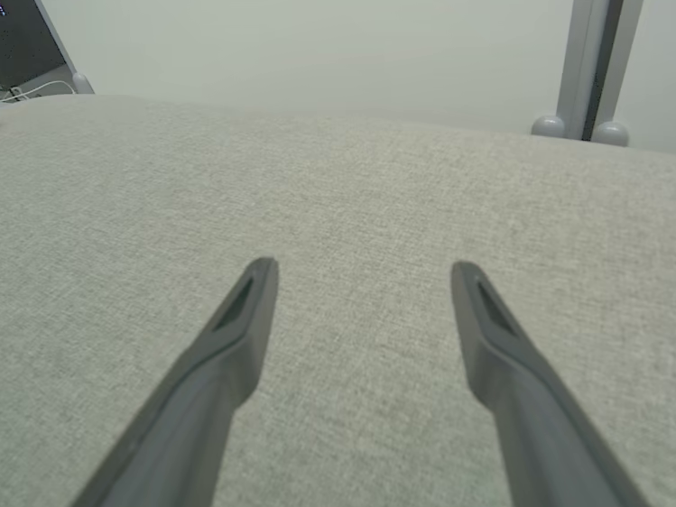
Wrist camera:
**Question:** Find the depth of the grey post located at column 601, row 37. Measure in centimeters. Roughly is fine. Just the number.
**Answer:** 45

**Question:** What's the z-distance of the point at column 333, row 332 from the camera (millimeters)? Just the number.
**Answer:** 165

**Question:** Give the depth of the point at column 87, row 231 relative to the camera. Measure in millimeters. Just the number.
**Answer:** 246

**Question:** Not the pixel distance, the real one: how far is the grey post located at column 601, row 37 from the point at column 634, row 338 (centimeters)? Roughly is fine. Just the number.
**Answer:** 45

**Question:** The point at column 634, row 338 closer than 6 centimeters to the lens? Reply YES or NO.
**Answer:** NO

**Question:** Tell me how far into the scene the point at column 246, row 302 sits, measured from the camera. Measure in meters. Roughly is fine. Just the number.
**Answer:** 0.09

